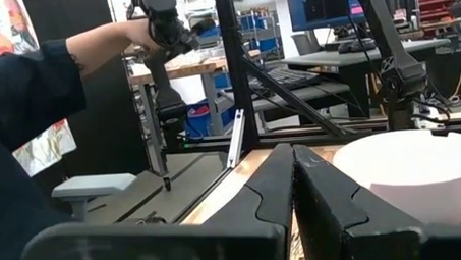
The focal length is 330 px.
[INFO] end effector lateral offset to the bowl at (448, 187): right by 18.2 cm
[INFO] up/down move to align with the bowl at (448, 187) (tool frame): down by 14.6 cm
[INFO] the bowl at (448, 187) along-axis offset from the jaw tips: 19.2 cm
